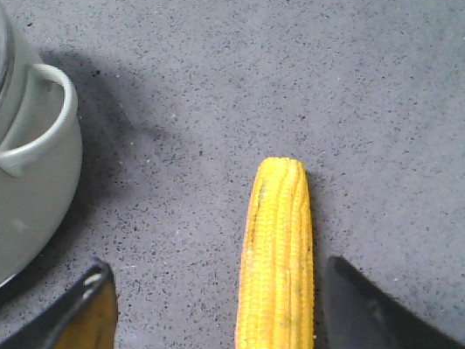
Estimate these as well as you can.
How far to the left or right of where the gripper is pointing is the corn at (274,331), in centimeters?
Right by 3.7 cm
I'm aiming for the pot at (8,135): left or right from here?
Left
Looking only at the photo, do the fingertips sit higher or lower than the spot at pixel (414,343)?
Higher
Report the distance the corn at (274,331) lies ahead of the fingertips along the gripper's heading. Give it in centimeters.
11.4 cm
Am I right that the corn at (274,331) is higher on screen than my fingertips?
No
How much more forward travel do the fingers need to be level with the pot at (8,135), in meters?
0.148 m
